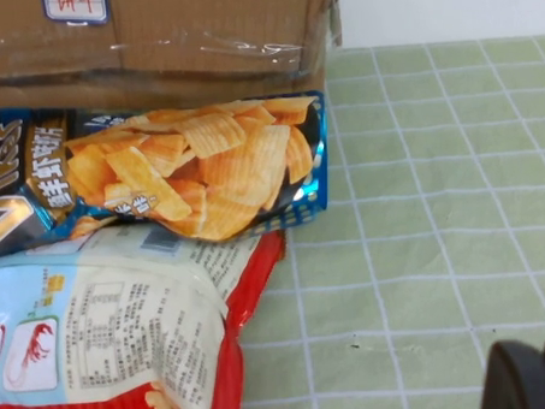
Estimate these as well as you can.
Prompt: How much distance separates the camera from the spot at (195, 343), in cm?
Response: Roughly 36 cm from the viewpoint.

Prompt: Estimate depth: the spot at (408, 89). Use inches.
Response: It's 25 in away.

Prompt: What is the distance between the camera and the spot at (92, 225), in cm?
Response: About 42 cm.

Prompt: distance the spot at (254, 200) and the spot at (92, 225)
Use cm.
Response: roughly 10 cm

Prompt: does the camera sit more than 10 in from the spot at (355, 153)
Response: Yes.

